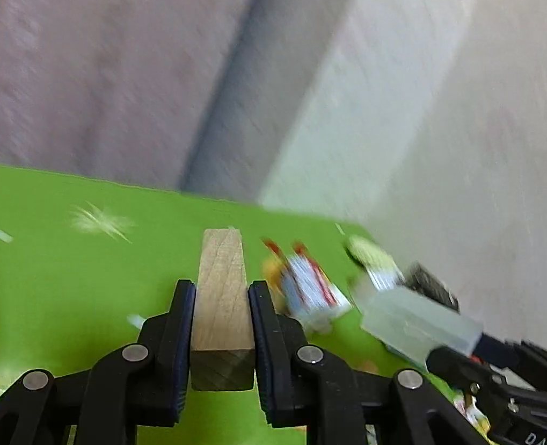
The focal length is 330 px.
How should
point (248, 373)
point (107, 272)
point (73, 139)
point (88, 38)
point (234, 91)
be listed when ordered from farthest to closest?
point (234, 91) → point (73, 139) → point (88, 38) → point (107, 272) → point (248, 373)

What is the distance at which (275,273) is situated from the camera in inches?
15.41

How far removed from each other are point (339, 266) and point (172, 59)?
421 mm

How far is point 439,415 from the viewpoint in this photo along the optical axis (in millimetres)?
59

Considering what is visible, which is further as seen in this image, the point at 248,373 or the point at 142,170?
the point at 142,170

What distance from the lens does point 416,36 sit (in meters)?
0.397

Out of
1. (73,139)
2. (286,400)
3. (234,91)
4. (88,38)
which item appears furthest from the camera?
(234,91)

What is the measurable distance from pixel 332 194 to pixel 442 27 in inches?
13.21

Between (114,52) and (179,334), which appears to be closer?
(179,334)

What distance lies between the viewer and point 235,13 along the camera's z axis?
1.477ft

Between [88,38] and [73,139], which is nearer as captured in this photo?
[88,38]

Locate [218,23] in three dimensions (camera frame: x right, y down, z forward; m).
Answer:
(-0.077, -0.314, 0.452)

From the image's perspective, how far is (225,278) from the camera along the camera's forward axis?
0.122m

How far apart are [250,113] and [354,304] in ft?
1.117

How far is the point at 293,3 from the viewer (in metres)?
0.433

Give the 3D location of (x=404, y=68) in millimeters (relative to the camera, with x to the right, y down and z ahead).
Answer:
(202, -220, 428)

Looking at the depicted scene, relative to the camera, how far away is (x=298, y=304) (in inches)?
12.29

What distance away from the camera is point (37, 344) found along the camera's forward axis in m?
0.191

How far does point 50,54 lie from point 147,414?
0.539m

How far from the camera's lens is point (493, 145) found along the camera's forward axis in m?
0.402

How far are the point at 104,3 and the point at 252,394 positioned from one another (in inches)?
21.35

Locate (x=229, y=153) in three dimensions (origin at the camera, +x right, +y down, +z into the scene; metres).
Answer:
(-0.078, -0.125, 0.588)

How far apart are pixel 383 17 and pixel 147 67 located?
1.268ft
